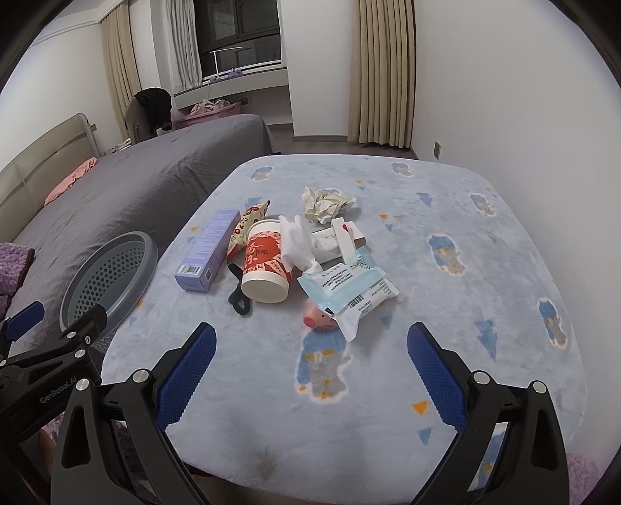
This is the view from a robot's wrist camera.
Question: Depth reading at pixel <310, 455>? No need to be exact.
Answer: 16 cm

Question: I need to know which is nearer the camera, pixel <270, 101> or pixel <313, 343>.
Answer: Pixel <313, 343>

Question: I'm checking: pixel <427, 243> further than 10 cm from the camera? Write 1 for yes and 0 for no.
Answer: 1

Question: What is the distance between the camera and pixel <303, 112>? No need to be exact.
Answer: 181 cm

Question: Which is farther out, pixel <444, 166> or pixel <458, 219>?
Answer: Pixel <444, 166>

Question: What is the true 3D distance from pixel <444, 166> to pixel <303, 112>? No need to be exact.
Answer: 173 cm

